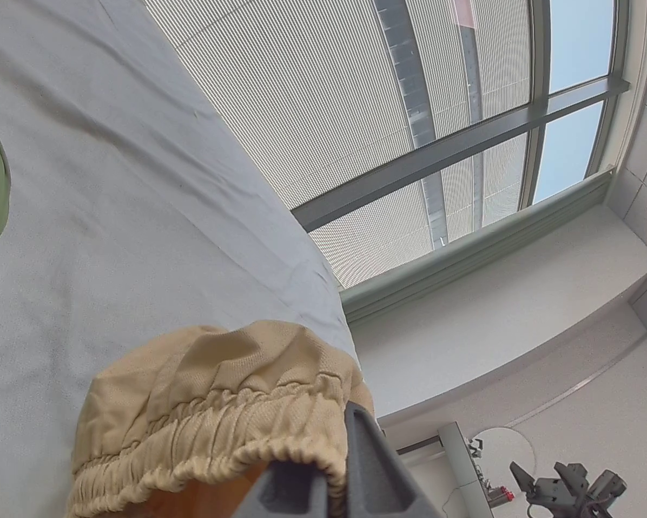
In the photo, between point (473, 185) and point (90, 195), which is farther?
point (473, 185)

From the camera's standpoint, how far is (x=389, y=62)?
3.582 feet

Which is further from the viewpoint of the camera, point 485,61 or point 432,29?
point 485,61

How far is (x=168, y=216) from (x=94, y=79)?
278mm

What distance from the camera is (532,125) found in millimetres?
1342

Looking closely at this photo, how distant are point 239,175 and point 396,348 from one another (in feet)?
5.765

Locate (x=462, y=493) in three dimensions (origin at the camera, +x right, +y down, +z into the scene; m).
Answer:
(1.098, 1.873, 1.676)

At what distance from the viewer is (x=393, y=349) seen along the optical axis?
209.0cm

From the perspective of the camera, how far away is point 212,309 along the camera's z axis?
46.1 cm

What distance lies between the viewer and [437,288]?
2.184 m

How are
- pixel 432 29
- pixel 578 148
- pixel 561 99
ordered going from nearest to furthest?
1. pixel 432 29
2. pixel 561 99
3. pixel 578 148

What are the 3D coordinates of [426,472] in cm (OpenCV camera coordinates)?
(90.3, 189.2, 201.7)

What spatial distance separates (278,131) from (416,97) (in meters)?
0.713

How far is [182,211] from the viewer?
1.605 ft

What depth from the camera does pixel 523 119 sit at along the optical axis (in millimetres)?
1348

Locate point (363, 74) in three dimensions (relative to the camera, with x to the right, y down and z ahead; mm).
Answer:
(175, -826, 1117)

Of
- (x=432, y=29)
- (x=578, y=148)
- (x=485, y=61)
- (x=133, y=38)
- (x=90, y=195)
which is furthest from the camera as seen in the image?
(x=578, y=148)

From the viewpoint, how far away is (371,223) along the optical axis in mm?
1682

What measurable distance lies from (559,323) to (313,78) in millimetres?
2303

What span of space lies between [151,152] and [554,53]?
2125 millimetres

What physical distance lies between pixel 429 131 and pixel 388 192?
1.384ft

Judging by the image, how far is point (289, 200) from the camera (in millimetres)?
1553
